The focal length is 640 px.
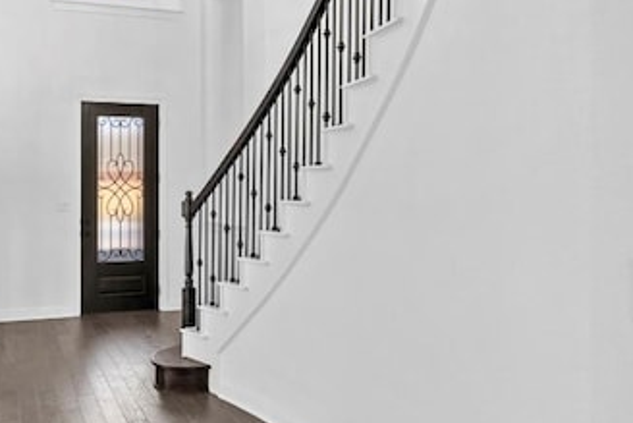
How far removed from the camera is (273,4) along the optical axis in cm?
567

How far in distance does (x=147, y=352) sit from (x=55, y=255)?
6.77 feet

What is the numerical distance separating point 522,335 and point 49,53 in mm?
6187

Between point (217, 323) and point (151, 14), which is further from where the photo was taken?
point (151, 14)

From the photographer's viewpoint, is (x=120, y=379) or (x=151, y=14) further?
(x=151, y=14)

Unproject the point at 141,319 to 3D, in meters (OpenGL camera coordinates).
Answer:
(-1.86, -1.15, -6.60)

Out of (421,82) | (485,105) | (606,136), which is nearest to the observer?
(606,136)

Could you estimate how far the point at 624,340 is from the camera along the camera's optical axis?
143 cm

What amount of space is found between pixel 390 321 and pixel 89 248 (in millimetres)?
5067

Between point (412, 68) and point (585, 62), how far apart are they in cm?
93

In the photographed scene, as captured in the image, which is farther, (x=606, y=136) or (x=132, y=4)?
(x=132, y=4)

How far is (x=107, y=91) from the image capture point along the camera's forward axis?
6850 mm

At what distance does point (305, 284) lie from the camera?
3.30 meters

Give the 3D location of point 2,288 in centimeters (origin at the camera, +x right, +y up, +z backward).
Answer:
(-327, -81, -630)

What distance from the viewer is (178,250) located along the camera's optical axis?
282 inches

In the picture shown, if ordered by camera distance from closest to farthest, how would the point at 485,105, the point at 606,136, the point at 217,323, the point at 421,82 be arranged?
the point at 606,136 < the point at 485,105 < the point at 421,82 < the point at 217,323

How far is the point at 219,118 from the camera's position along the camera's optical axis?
7141 millimetres

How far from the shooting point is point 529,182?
5.74 feet

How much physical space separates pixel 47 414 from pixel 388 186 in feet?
8.15

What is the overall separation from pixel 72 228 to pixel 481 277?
564cm

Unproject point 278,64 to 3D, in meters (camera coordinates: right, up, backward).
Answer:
(-0.34, 1.27, -5.57)

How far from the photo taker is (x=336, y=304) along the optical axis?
9.89ft

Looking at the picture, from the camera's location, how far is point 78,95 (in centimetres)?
670
